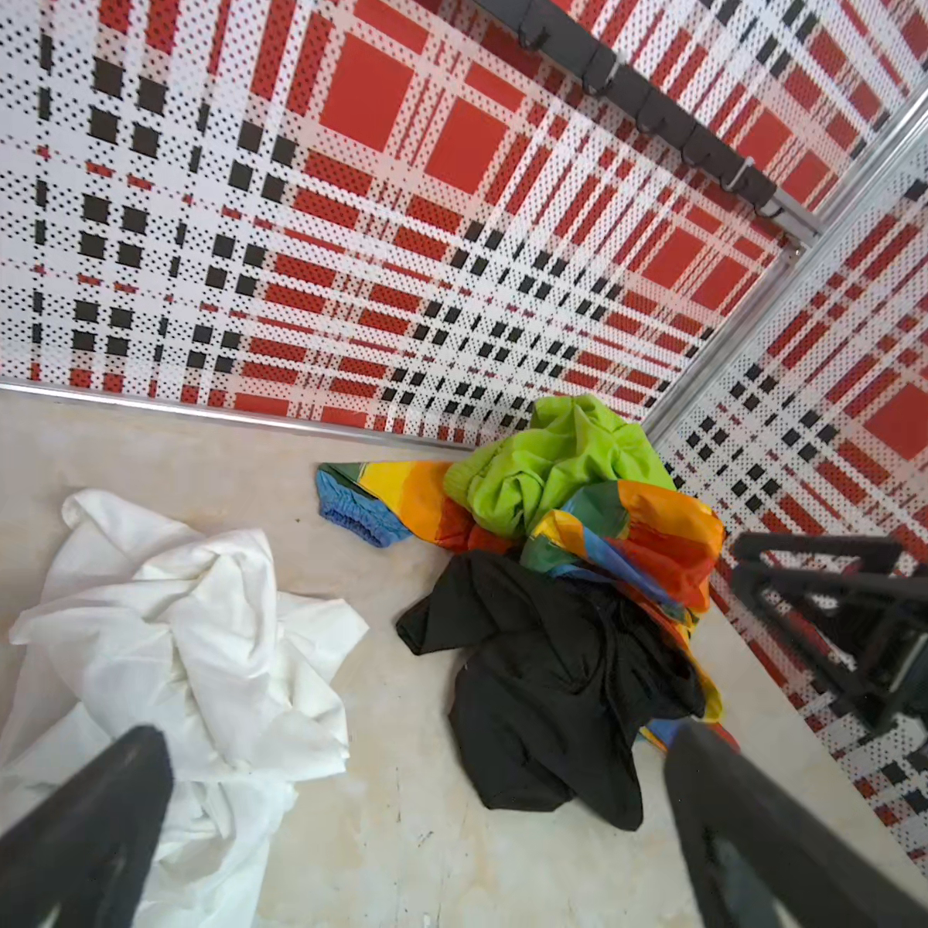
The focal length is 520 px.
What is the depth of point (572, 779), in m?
0.428
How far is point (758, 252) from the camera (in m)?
0.755
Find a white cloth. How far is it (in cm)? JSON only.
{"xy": [162, 636], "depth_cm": 31.9}
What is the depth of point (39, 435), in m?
0.478
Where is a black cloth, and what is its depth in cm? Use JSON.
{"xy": [574, 668], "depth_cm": 46.4}
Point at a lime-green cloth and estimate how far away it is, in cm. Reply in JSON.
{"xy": [579, 446], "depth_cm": 55.4}
